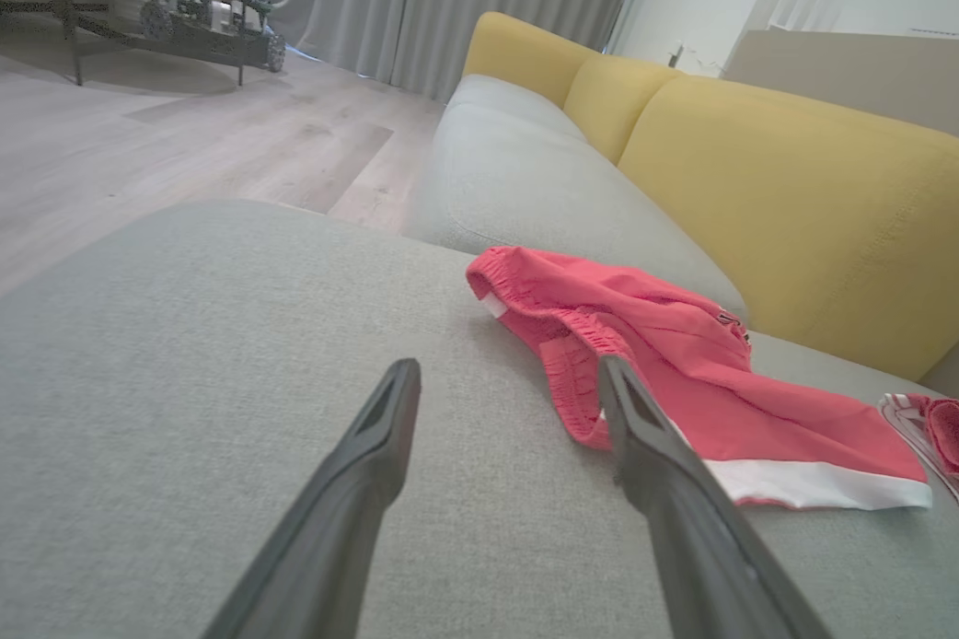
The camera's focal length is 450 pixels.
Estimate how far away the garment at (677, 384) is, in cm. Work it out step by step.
Physical size ≈ 31.9 cm
Edge pixels: (484, 304), (929, 488)
Size in pixels = √((929 - 484)² + (488 - 304)²) = 482 px
Distance = focal length · physical size / size in pixels = 450 · 31.9 / 482 = 29.8 cm
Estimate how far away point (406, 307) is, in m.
0.328
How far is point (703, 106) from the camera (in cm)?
116.3
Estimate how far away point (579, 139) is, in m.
1.638
